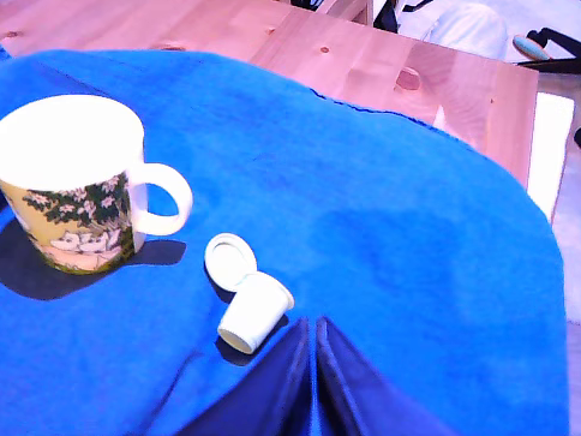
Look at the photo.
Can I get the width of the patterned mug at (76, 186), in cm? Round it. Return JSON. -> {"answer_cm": 8}
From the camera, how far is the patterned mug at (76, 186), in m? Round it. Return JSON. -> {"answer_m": 0.28}
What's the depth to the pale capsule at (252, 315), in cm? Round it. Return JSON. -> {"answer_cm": 30}
